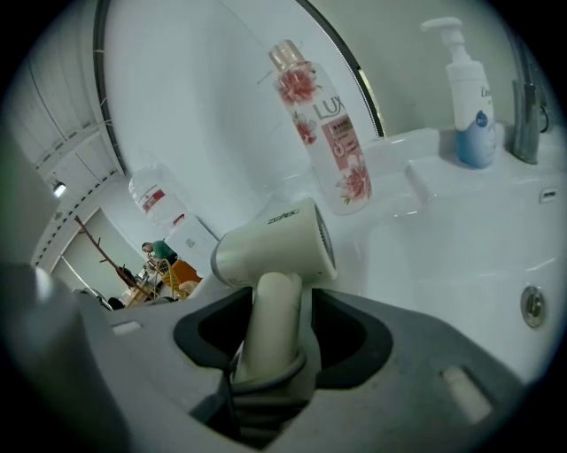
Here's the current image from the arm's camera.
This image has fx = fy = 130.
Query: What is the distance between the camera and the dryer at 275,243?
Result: roughly 84 millimetres
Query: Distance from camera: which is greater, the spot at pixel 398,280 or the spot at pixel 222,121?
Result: the spot at pixel 222,121
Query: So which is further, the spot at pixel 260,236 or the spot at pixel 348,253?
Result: the spot at pixel 348,253
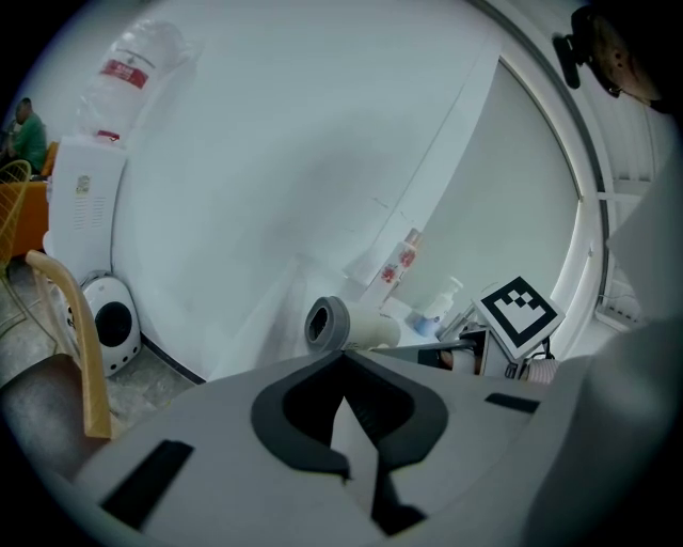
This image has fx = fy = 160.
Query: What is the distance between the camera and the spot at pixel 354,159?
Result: roughly 331 millimetres
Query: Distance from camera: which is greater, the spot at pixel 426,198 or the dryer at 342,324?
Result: the spot at pixel 426,198
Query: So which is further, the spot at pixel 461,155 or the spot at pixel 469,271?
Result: the spot at pixel 469,271
